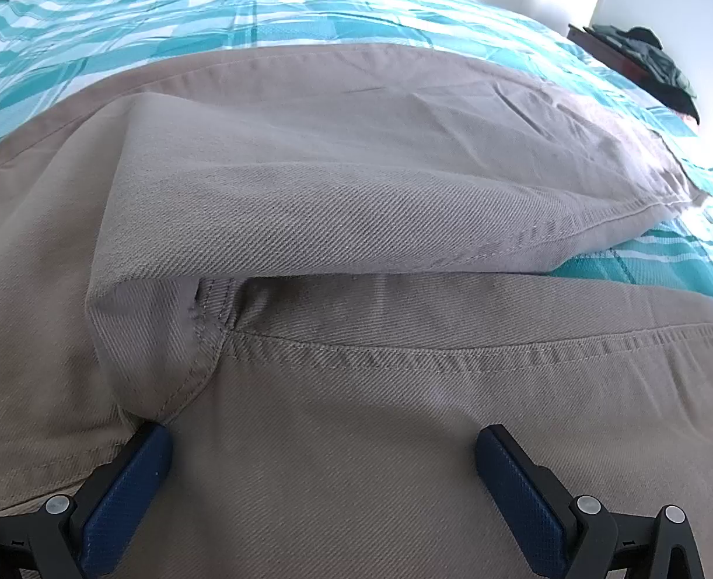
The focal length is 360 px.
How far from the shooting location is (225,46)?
9.55 inches

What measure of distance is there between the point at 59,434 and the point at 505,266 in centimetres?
15.1

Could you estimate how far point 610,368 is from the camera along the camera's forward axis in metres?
0.106

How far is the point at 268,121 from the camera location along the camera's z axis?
16.3 centimetres

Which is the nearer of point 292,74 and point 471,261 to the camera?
point 471,261

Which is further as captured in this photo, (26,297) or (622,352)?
(622,352)

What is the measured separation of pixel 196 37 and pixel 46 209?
27.5 cm

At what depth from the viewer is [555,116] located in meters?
0.245

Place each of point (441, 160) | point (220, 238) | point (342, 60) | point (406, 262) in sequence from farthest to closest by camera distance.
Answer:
point (342, 60) > point (441, 160) > point (406, 262) > point (220, 238)

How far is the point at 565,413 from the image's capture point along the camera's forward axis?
0.096 m

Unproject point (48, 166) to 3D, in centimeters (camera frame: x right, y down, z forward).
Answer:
(-14.7, -6.6, 12.0)

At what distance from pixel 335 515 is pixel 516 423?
0.058m

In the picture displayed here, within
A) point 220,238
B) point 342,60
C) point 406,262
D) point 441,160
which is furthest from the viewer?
point 342,60

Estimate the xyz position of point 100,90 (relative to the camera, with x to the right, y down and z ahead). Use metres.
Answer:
(-0.155, -0.132, 0.158)

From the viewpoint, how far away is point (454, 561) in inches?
2.76

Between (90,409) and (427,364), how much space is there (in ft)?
0.322

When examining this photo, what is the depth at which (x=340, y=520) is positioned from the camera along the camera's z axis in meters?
0.074

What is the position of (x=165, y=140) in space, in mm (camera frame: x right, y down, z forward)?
(-60, -50, 98)

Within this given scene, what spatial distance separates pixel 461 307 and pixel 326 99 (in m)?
0.149

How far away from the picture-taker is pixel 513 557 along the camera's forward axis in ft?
0.233

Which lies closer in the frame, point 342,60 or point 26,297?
point 26,297

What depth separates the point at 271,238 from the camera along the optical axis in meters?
0.074

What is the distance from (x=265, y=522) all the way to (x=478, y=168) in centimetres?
17.2
